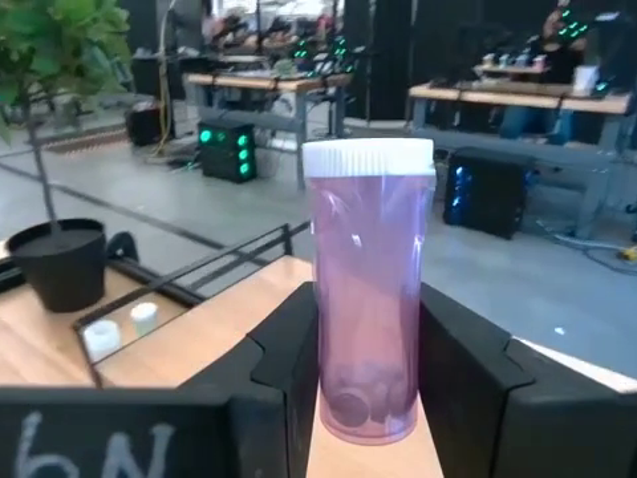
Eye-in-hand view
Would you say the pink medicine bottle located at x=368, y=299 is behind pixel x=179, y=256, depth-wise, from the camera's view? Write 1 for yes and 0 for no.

0

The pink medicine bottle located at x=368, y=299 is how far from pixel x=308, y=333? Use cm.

1.4

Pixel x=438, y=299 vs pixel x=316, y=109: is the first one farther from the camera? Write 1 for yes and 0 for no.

0

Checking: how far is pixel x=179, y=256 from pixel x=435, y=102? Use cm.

209.5

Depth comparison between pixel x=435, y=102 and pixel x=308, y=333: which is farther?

pixel x=435, y=102

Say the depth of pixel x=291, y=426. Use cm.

6.8

